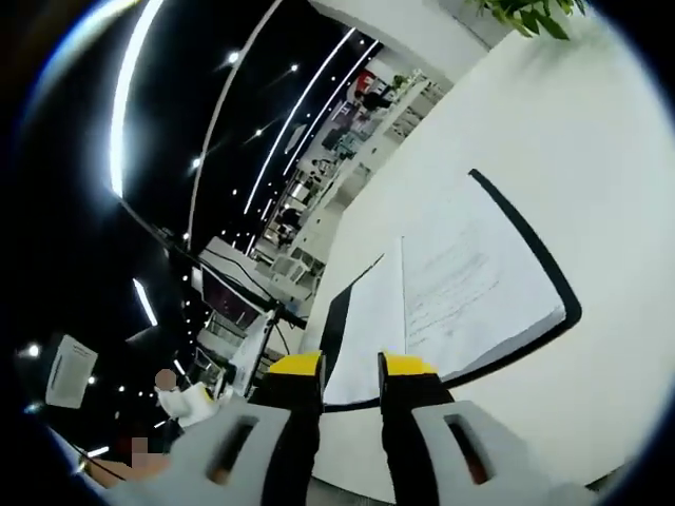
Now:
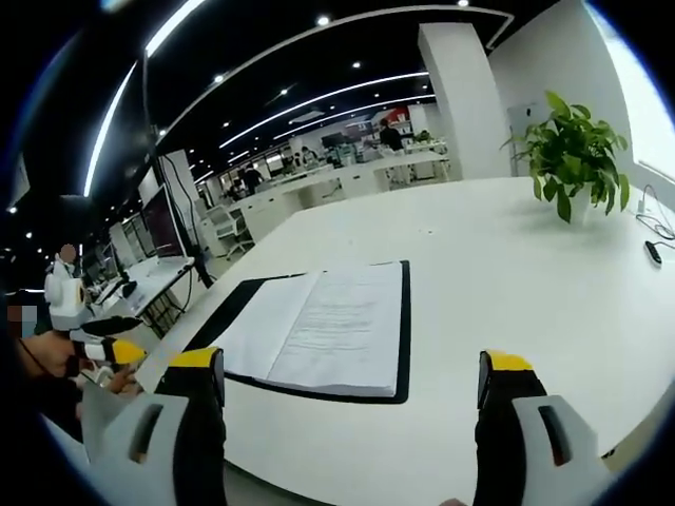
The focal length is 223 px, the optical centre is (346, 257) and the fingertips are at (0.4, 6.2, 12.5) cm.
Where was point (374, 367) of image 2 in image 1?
[524, 296]
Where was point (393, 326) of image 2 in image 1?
[510, 235]
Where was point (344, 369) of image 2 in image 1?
[489, 322]
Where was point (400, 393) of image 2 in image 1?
[571, 309]
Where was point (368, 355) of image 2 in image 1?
[506, 287]
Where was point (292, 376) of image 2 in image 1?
[435, 367]
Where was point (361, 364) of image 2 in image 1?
[505, 302]
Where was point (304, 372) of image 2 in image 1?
[446, 354]
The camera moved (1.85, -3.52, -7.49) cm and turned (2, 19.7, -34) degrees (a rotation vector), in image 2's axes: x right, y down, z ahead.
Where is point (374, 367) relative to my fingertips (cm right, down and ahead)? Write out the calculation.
Same point in image 1: (524, 296)
Lens distortion: too large to triangulate
Depth ≈ 25.7 cm
Right of the camera ≈ 3.5 cm
Down from the camera ≈ 14.0 cm
From the fingertips = (right, down, depth) - fingertips = (3.5, 14.0, 25.7) - (0.4, 6.2, 12.5) = (3.1, 7.8, 13.2) cm
Between the fingers? no
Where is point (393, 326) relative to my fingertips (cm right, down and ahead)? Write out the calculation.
Same point in image 1: (510, 235)
Lens distortion: too large to triangulate
Depth ≈ 31.7 cm
Right of the camera ≈ 7.1 cm
Down from the camera ≈ 10.3 cm
From the fingertips = (right, down, depth) - fingertips = (7.1, 10.3, 31.7) - (0.4, 6.2, 12.5) = (6.7, 4.1, 19.2) cm
Between the fingers? no
